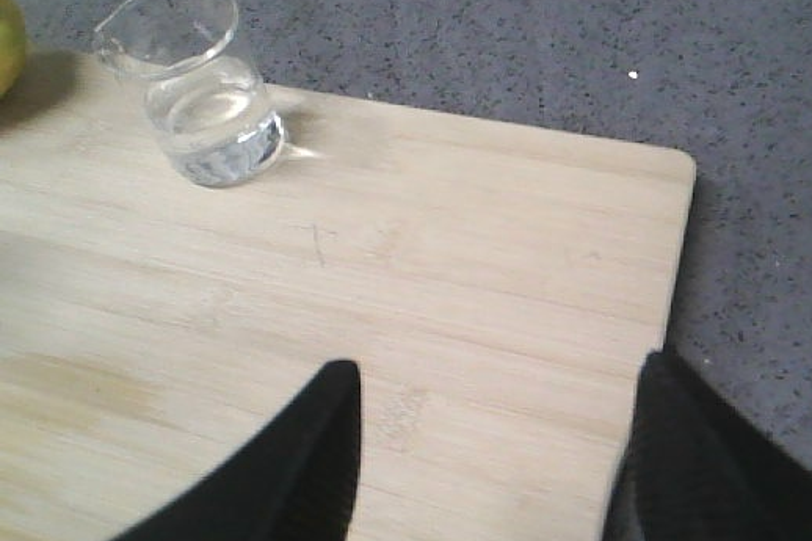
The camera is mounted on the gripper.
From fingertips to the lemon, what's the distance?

About 303 mm.

